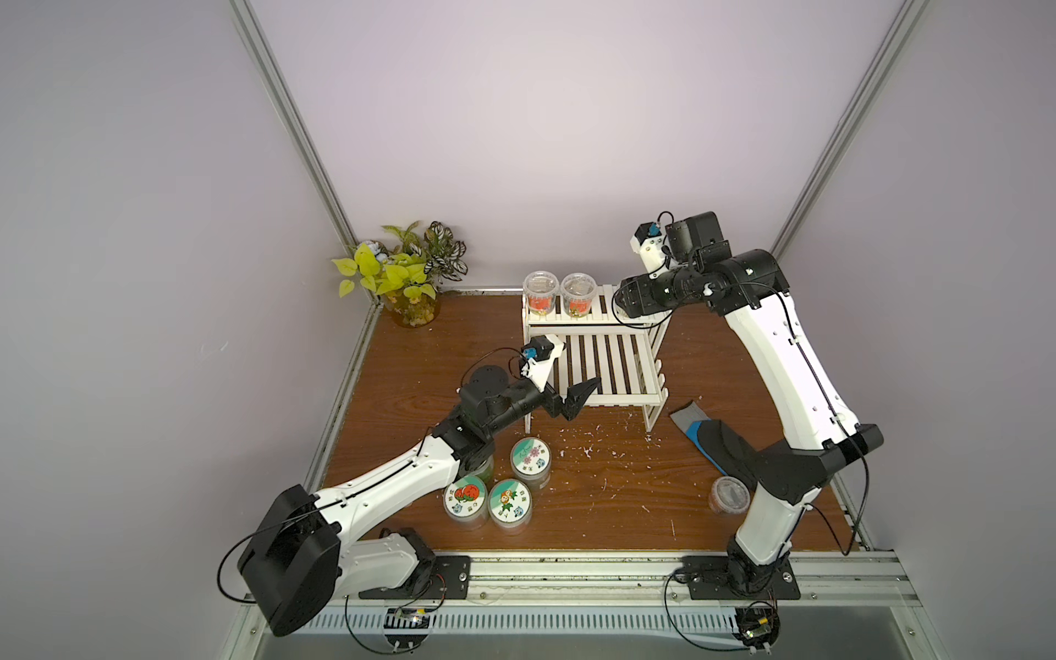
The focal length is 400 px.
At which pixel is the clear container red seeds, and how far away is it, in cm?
(541, 287), 76.8 cm
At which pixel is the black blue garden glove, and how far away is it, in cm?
(714, 435), 92.3 cm
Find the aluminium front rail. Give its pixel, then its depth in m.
(538, 583), 0.757 m
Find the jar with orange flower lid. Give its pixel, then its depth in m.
(510, 501), 0.760 m
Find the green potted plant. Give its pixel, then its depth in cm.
(407, 275), 97.8 cm
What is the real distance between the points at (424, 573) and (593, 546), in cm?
32.3
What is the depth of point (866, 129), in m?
0.852
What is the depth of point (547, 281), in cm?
78.5
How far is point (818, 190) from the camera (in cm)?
96.6
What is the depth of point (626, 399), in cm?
85.6
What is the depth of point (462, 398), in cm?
56.6
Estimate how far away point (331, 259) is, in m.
0.966
